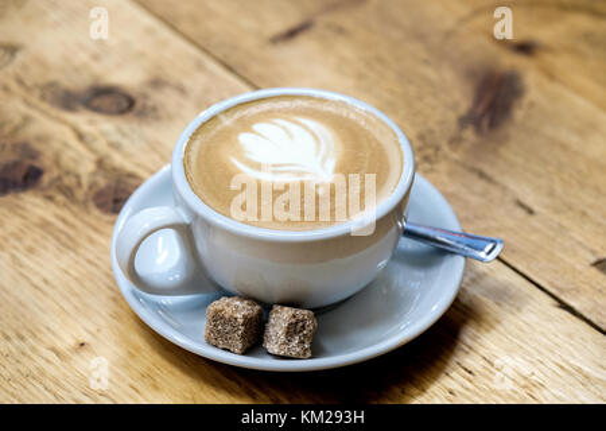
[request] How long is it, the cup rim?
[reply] About 10.0 cm.
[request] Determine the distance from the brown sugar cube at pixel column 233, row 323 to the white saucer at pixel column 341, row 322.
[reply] About 5.6 cm.
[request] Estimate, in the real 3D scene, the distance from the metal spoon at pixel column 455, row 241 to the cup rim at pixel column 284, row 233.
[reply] About 9.8 cm.
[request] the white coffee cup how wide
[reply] About 11.9 cm.
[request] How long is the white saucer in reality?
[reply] About 14.7 cm.
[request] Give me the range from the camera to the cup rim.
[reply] About 41.7 cm.
